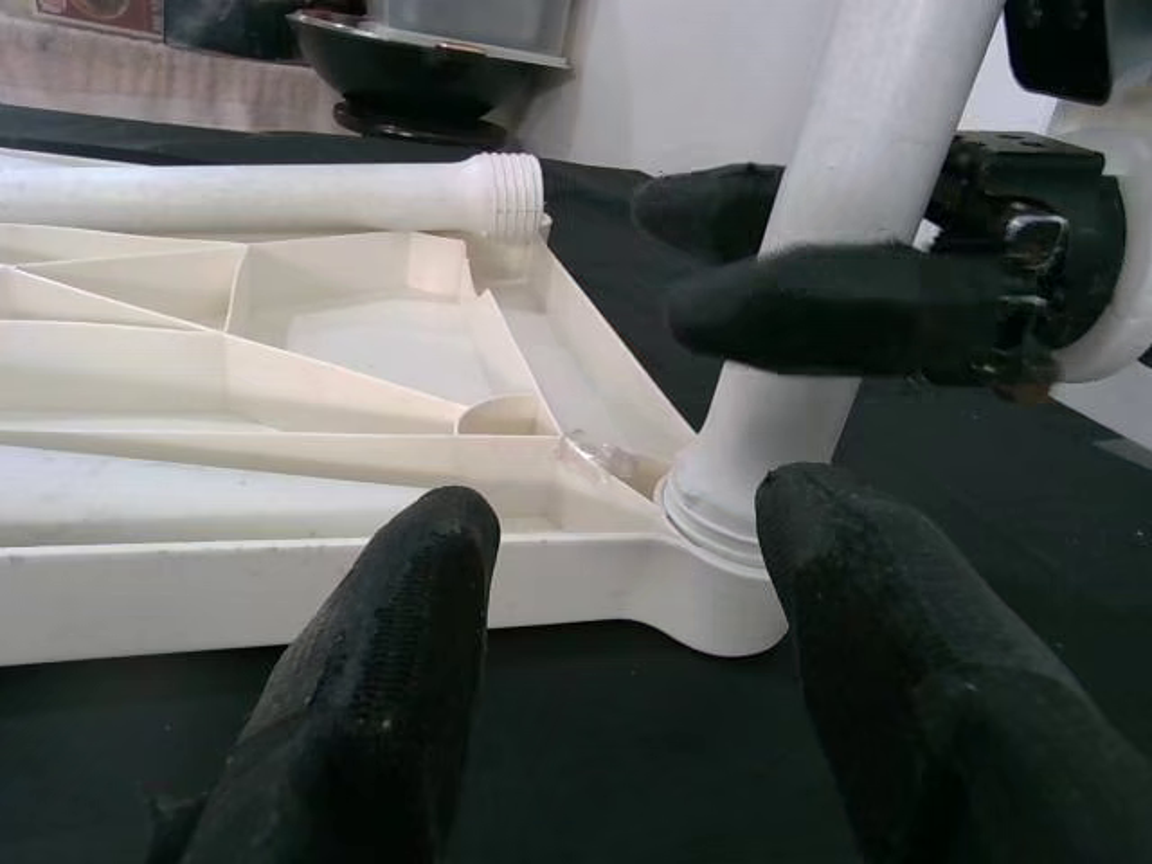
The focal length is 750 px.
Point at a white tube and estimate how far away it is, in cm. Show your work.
Position in the image: (490, 193)
Edge pixels: (271, 166), (271, 231)
Span in the image = 231 − 166 = 65 px
Actual span ≈ 3.6 cm
Distance = focal length × actual span / span in the image = 750 × 3.6 / 65 = 41.5 cm
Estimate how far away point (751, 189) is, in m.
0.230
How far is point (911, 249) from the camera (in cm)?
16.6
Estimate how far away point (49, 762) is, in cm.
17.1
